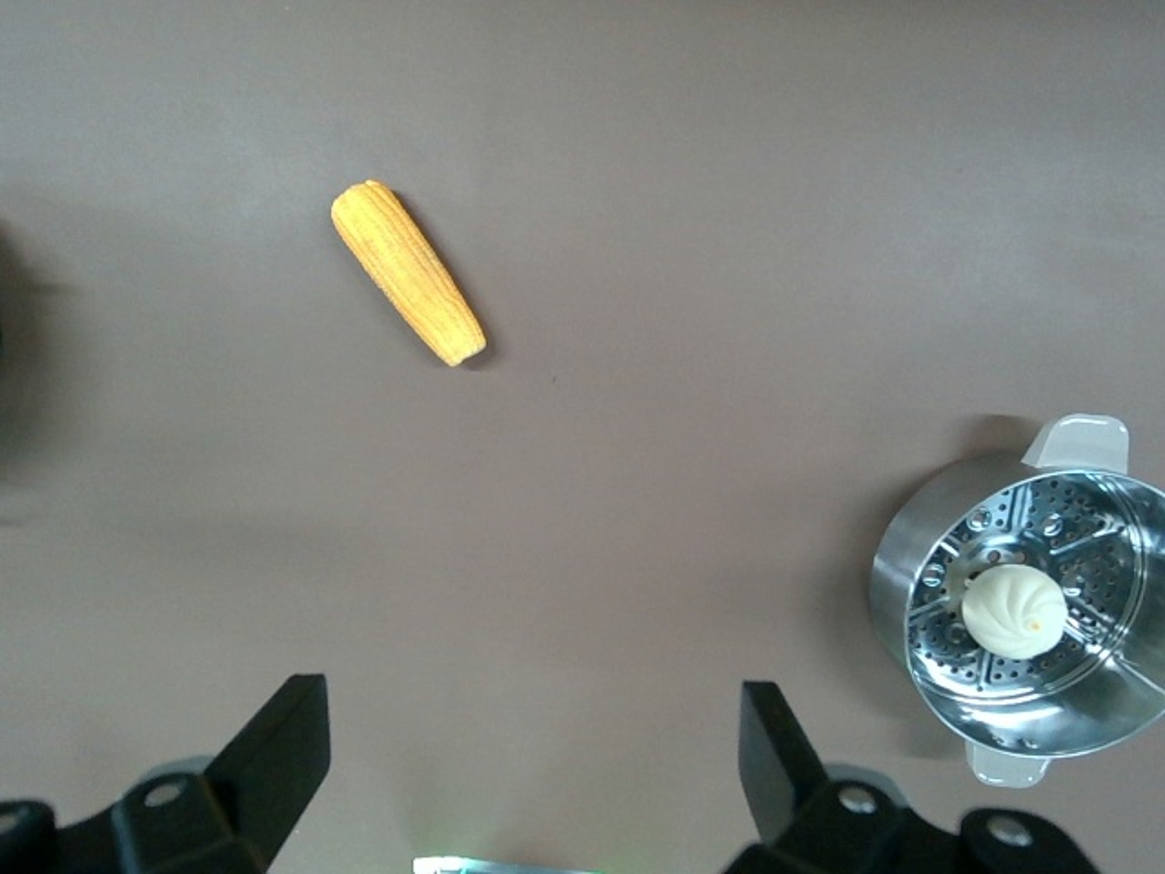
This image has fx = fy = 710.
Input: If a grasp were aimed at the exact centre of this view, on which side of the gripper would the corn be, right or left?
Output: left
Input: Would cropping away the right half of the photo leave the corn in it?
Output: yes
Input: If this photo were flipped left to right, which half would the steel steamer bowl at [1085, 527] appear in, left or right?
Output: left
